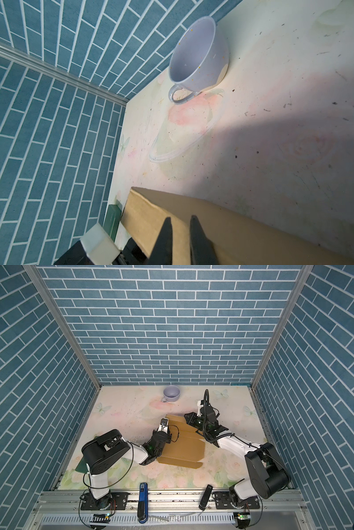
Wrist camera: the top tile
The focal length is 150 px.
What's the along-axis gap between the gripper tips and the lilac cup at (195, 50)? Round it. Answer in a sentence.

Looking down the gripper's axis, the fingertips are behind the lilac cup at (195, 50) by 31 cm.

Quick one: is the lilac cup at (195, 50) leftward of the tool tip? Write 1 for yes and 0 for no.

0

